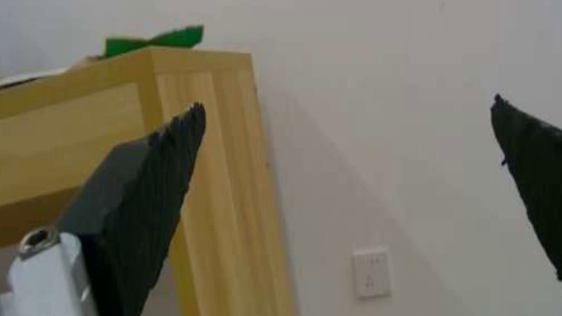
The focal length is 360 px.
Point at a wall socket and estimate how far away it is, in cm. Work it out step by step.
Location: (371, 263)
Edge pixels: (353, 274), (389, 271)
Size in pixels = √((389 - 353)² + (274 - 271)²) = 36 px
True size ≈ 8.5 cm
Depth = focal length × true size / size in pixels = 360 × 8.5 / 36 = 85.0 cm
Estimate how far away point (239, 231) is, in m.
0.575
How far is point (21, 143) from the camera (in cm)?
41.6
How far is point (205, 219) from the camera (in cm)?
46.6
